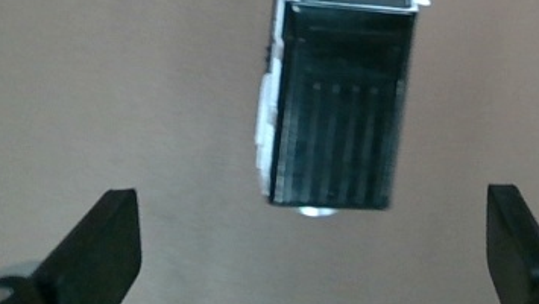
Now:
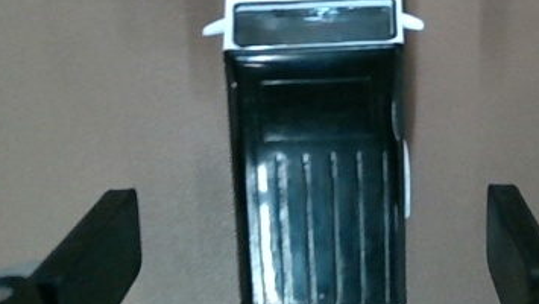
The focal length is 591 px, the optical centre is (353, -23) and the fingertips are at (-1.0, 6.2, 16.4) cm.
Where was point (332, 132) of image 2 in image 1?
[357, 70]
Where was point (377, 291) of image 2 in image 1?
[372, 194]
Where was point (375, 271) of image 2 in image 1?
[373, 179]
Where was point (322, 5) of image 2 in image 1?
out of view
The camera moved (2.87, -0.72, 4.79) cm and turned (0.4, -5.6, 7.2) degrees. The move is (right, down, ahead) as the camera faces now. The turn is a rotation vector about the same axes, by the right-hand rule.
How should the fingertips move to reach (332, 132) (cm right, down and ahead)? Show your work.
Same point in image 1: (357, 70)
Lens distortion: small
With the camera's turn undone = (357, 70) rotated by (-0.4, 5.6, -7.2) degrees = (427, 70)
Parallax in x = 427 - 332 = 95 px
Pixels from centre = 427 - 353 = 74 px
Depth = (focal length * move right - pixels from centre * move ahead) / parallax = (591 * 2.87 - 74 * 4.79) / 95 = (1696.17 - 354.46) / 95 = 1341.71 / 95 = 14.1 cm
Right of the camera = (x - centre x) * depth / focal length = (332 - 353) * 14.1 / 591 = -0.5 cm
Down from the camera = (y - centre y) * depth / focal length = (132 - (-23)) * 14.1 / 591 = 3.7 cm
Offset = (right, down, depth) - fingertips = (-0.5, 3.7, 14.1) - (-1.0, 6.2, 16.4) = (0.5, -2.5, -2.3) cm
Between the fingers? no
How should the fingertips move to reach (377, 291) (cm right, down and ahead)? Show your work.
Same point in image 1: (372, 194)
Lens distortion: small
With the camera's turn undone = (372, 194) rotated by (-0.4, 5.6, -7.2) degrees = (458, 193)
Parallax in y = 193 - 291 = -98 px
Pixels from centre = 193 - (-23) = 216 px
Depth = (focal length * move down - pixels from centre * move ahead) / parallax = (591 * (-0.72) - 216 * 4.79) / (-98) = (-425.52 - 1034.64) / (-98) = -1460.16 / (-98) = 14.9 cm
Right of the camera = (x - centre x) * depth / focal length = (377 - 353) * 14.9 / 591 = 0.6 cm
Down from the camera = (y - centre y) * depth / focal length = (291 - (-23)) * 14.9 / 591 = 7.9 cm
Offset = (right, down, depth) - fingertips = (0.6, 7.9, 14.9) - (-1.0, 6.2, 16.4) = (1.6, 1.7, -1.5) cm
Between the fingers? maybe
